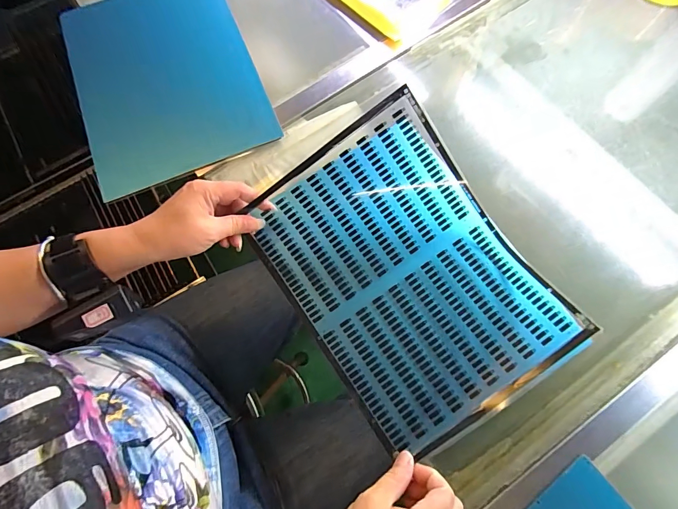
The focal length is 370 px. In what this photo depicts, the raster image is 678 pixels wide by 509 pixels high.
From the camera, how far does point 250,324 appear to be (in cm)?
55.6

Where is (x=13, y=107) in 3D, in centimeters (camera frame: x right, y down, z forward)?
(-103.4, -46.4, 118.4)

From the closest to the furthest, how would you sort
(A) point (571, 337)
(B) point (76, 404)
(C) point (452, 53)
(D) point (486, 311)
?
1. (B) point (76, 404)
2. (A) point (571, 337)
3. (D) point (486, 311)
4. (C) point (452, 53)

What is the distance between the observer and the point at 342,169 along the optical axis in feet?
1.331

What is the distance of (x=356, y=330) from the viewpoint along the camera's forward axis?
1.351 ft

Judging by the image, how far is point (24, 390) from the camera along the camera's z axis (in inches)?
7.66

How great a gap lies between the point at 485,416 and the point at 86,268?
40.0 cm

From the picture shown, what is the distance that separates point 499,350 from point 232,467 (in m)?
0.323

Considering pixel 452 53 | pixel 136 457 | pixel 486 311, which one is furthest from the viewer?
pixel 452 53

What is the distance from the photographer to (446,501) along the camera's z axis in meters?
0.322

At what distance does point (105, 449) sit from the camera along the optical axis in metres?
0.216

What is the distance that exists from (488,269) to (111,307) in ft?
1.265

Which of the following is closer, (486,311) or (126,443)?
(126,443)

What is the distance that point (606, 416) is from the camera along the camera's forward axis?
1.232 feet

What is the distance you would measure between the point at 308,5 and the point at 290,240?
1.210 feet

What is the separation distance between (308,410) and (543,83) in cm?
55.7

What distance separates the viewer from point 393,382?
0.395 meters

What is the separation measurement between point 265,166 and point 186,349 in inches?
10.48

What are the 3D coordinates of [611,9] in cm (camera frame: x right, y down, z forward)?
(41.5, -37.2, 56.8)

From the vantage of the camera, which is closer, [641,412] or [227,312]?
[641,412]

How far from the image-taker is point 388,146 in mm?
396

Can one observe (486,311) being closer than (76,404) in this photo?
No

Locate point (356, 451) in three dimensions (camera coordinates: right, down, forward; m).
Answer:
(0.023, 0.259, 0.491)
